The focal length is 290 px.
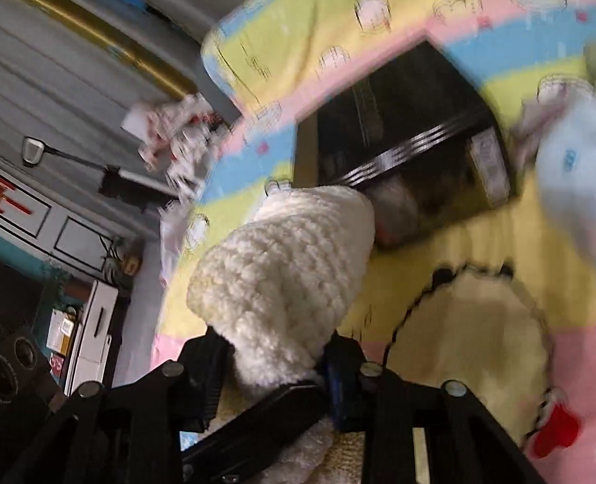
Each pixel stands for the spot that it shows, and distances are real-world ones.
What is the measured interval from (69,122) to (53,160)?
1.360 feet

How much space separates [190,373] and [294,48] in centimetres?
58.1

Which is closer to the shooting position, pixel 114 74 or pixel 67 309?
pixel 114 74

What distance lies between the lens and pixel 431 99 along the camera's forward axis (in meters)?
0.134

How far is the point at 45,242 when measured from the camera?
1.598m

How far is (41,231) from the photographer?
1586 millimetres

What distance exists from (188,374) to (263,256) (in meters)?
0.044

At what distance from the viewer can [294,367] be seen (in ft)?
0.265

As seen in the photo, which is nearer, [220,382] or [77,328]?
[220,382]

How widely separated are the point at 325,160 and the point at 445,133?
81 mm

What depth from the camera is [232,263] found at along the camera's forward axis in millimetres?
91

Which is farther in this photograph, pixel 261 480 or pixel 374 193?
pixel 374 193

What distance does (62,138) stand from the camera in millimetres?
1183

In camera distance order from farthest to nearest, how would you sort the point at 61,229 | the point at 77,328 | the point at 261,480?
the point at 61,229
the point at 77,328
the point at 261,480

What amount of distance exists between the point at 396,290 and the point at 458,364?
7.4cm

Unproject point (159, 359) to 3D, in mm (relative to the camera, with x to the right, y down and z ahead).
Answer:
(-210, 183, 378)

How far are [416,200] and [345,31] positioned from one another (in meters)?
0.446

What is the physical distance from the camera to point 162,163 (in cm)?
71.7

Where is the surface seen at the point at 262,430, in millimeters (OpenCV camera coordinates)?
(-9, 51, 66)

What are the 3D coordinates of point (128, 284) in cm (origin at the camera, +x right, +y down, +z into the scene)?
(-133.0, 33.6, 196.8)

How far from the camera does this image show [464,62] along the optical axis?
0.240 metres

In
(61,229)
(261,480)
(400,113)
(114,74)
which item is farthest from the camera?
(61,229)

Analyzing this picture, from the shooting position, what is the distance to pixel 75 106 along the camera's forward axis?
1023 mm
